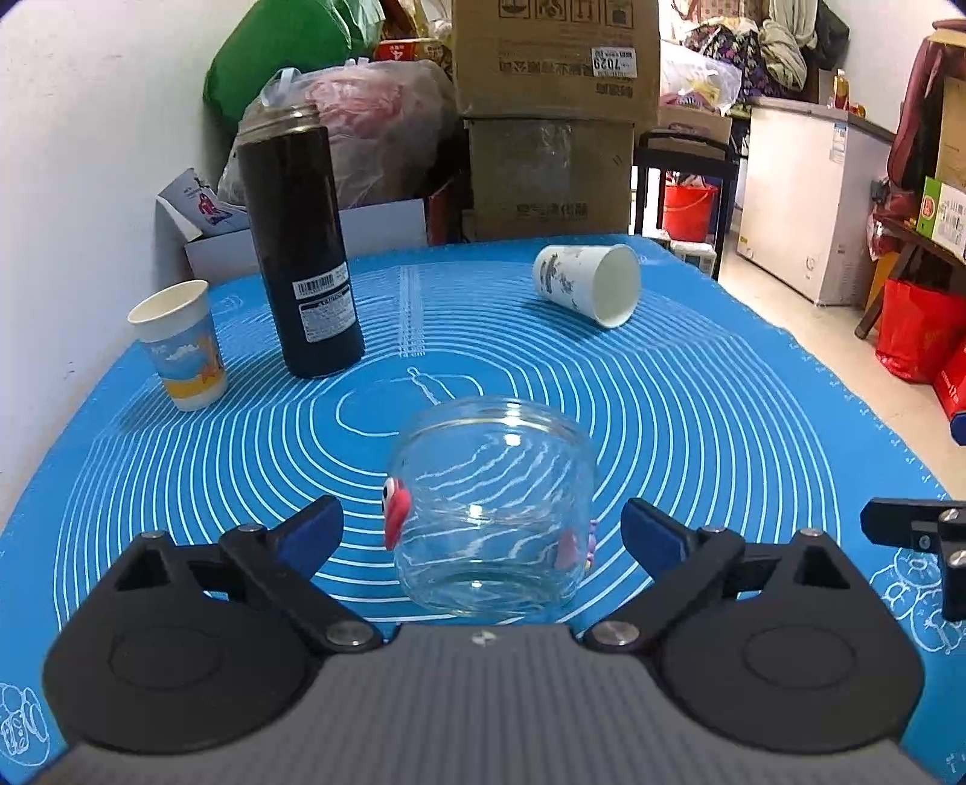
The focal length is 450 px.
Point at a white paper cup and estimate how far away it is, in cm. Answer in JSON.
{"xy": [589, 284], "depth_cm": 34.3}
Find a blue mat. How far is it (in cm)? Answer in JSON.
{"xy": [695, 423], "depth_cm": 26.6}
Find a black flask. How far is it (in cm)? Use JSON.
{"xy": [299, 248], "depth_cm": 27.9}
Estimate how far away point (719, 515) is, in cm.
20.6
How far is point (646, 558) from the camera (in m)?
0.120
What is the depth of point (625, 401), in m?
0.290
